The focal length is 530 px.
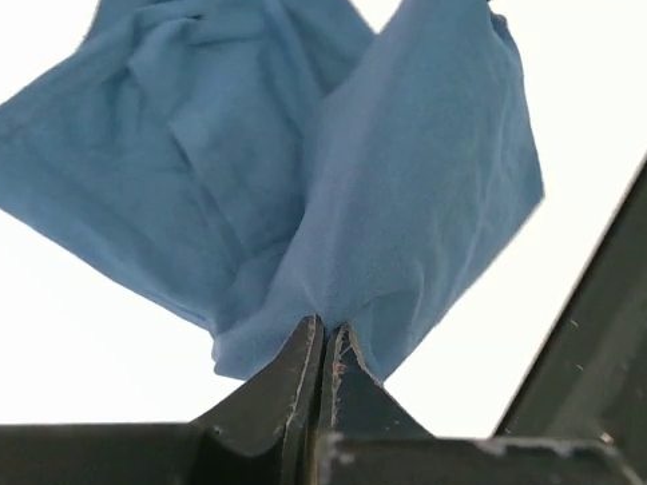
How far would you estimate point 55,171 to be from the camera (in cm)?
29.6

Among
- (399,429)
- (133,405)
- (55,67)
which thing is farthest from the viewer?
(133,405)

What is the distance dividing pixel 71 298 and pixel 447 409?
25.9 cm

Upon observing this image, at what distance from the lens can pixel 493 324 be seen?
0.365 m

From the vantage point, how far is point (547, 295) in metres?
0.368

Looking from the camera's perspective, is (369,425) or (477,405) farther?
(477,405)

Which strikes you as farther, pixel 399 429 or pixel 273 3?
pixel 273 3

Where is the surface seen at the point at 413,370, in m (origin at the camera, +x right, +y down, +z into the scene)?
(0.063, 0.089, 0.359)

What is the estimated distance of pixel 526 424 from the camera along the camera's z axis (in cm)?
37.4

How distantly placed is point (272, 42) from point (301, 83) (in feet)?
0.094

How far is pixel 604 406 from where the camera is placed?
38.0cm

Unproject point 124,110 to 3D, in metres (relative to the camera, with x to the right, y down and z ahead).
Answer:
(-0.111, -0.074, 0.304)

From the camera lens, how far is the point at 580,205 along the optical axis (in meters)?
0.366

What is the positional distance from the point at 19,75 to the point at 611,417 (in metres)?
0.460

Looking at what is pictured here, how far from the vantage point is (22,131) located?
28.7 cm

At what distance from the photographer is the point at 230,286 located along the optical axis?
0.309 m

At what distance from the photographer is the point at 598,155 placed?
36.4 cm

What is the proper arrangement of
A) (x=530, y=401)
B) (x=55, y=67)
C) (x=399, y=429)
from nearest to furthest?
(x=399, y=429) < (x=55, y=67) < (x=530, y=401)

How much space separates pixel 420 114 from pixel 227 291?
17.8 centimetres

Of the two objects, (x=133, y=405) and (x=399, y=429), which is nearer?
(x=399, y=429)

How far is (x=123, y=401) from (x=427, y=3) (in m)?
0.288

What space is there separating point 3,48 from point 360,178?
26.0 centimetres

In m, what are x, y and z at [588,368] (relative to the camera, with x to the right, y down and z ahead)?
(0.198, 0.093, 0.376)
